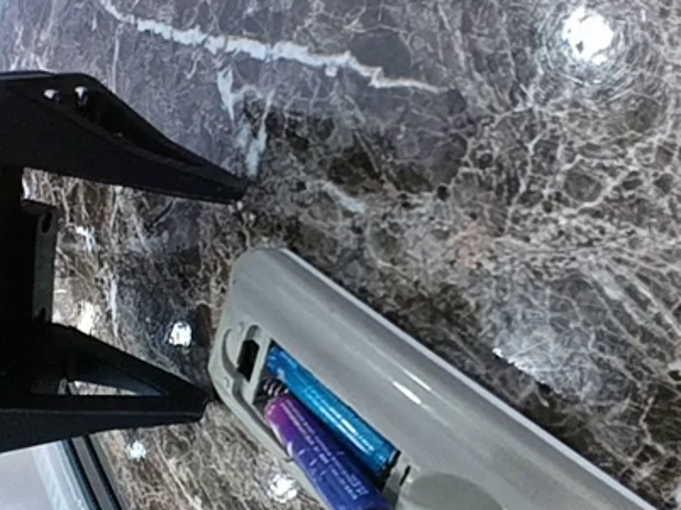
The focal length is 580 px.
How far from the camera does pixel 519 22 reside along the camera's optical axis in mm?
113

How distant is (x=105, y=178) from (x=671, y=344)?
13.8 centimetres

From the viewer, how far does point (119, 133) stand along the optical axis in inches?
6.84

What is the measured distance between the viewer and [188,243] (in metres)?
0.206

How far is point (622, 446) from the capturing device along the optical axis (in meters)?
0.099

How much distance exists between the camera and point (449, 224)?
128 millimetres

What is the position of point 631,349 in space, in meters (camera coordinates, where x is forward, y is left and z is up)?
(0.098, -0.054, -0.018)

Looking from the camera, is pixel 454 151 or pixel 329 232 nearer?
pixel 454 151

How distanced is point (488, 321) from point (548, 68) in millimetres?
54

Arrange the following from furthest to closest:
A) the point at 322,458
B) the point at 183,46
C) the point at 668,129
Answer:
the point at 183,46
the point at 322,458
the point at 668,129

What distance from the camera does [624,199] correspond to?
0.099 m

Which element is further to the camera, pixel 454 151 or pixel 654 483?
pixel 454 151

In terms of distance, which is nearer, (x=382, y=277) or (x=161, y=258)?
(x=382, y=277)

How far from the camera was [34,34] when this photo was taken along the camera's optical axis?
379mm

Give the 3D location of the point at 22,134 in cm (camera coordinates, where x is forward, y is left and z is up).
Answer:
(13.3, 8.2, 3.1)

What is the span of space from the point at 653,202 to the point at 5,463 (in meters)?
0.563

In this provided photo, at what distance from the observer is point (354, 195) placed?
14.8 cm

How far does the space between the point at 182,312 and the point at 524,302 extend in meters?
0.138

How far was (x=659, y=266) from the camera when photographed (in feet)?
0.310

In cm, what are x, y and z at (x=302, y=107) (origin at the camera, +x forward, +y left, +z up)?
(16.1, 1.1, 4.2)

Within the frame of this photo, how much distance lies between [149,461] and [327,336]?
15.4 cm

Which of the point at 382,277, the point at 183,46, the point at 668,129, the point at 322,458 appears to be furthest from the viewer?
the point at 183,46

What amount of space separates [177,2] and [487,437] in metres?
0.201
